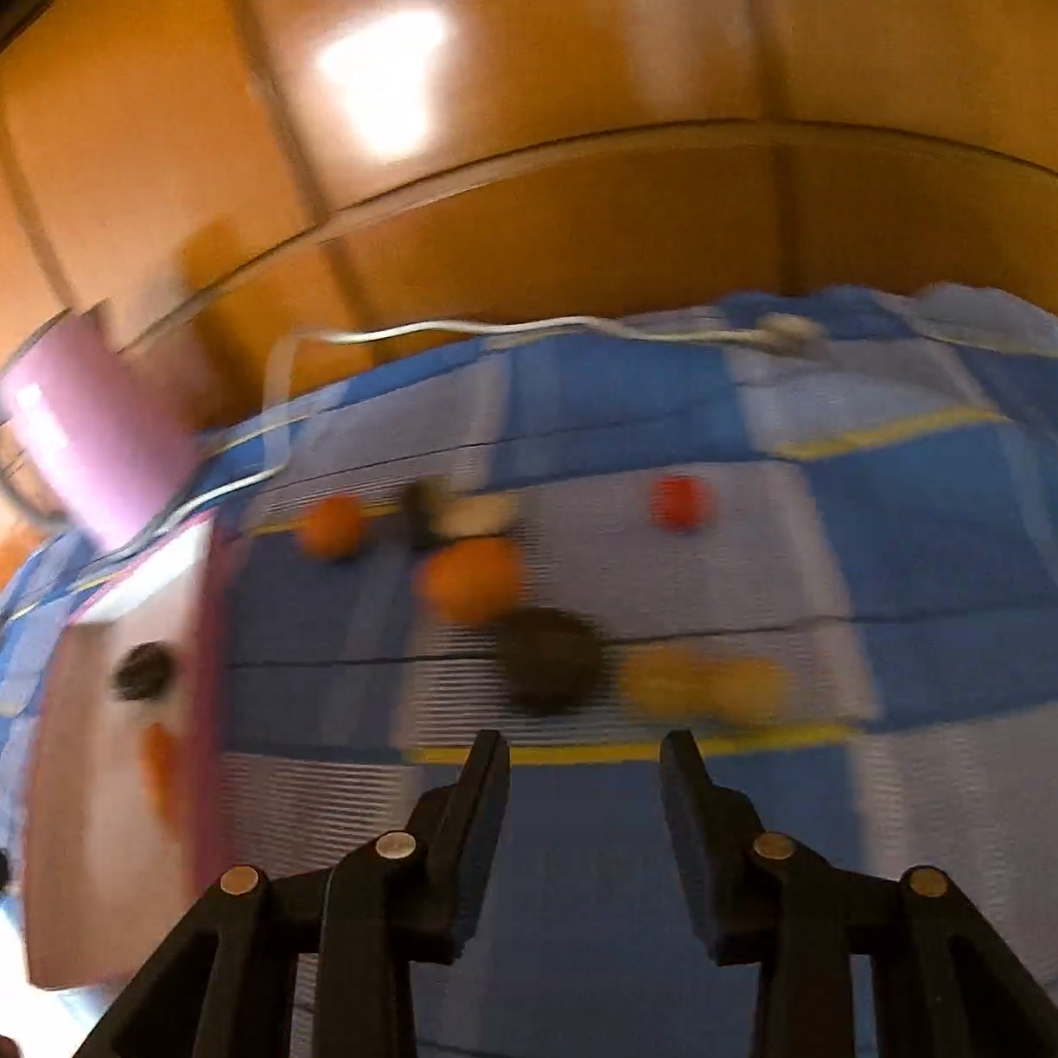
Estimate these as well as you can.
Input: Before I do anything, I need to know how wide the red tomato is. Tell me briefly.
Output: roughly 2.8 cm
